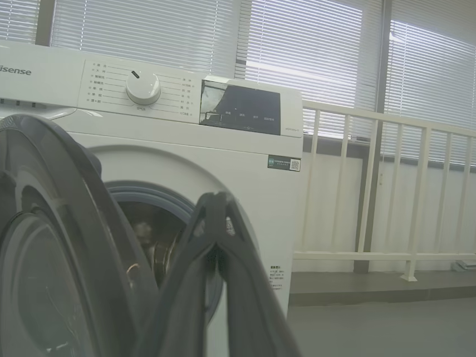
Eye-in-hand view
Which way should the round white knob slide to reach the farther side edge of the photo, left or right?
right
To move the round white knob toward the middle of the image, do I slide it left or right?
right
